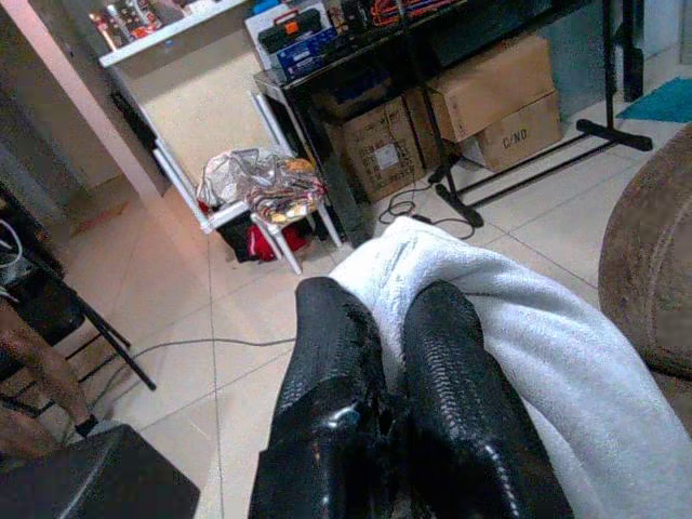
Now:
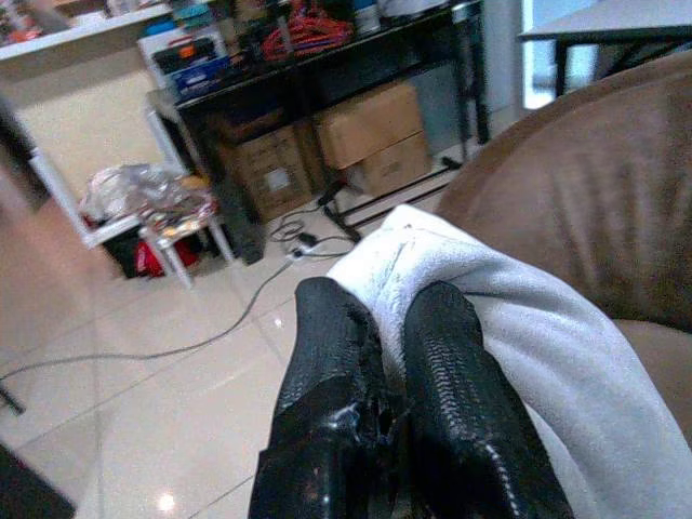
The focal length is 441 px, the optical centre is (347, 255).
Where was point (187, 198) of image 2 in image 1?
[295, 182]
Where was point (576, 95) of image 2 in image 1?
out of view
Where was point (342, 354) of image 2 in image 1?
on the gripper
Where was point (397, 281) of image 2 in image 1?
moved
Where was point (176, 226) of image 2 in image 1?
[285, 212]
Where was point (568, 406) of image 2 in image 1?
moved
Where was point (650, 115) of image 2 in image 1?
out of view
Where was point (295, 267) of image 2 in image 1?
hidden
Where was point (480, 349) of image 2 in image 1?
on the gripper
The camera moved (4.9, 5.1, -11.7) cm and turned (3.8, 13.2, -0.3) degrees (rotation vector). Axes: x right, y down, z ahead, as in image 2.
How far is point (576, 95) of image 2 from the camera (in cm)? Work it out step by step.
Match in image 1: out of view, so can't triangulate
Depth by eye ≈ 65.6 cm
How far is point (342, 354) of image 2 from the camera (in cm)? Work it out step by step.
Match in image 1: it moves with the camera, so can't triangulate
Depth by eye ≈ 6.7 cm
